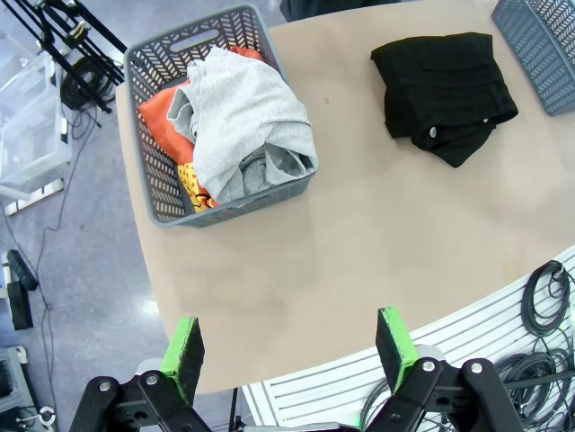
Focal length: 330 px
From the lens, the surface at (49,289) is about one hundred forty-three centimetres away.
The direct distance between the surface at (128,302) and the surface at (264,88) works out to one hundred forty centimetres.
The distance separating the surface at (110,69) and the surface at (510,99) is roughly one hundred forty-three centimetres.
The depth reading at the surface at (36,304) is one hundred forty-three centimetres.
